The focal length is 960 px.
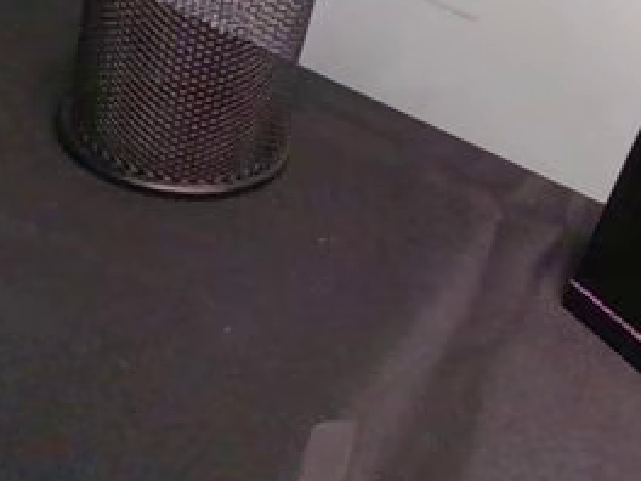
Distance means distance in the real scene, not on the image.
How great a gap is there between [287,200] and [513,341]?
10.4 cm

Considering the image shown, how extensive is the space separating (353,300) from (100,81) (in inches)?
4.64

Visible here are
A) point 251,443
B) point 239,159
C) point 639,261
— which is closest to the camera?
point 251,443

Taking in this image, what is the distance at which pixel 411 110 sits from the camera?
0.752 m

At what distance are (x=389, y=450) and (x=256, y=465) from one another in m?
0.039

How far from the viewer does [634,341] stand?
335 mm

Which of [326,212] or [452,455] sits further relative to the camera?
[326,212]

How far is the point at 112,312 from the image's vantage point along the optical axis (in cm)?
31.1

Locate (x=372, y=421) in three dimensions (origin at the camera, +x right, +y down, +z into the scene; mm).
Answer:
(16, 54, 295)

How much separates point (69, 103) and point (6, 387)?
137 millimetres

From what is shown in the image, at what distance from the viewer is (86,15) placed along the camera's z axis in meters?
0.350

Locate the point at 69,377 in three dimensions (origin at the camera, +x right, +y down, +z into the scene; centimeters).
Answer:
(-6.9, 3.8, 28.8)

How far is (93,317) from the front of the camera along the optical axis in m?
0.308

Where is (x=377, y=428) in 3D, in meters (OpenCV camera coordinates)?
(0.018, 0.056, 0.294)

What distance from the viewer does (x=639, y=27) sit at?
0.632 m

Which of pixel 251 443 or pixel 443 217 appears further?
pixel 443 217

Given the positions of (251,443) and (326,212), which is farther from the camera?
(326,212)

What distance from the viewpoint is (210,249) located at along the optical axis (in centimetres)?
34.6

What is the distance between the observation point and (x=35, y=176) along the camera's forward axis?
35.9cm

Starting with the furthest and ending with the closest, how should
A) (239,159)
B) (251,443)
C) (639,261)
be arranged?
(239,159) > (639,261) > (251,443)

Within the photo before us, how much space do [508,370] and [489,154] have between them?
0.139 metres

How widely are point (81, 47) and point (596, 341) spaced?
0.216 meters

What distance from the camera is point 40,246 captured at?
1.078ft
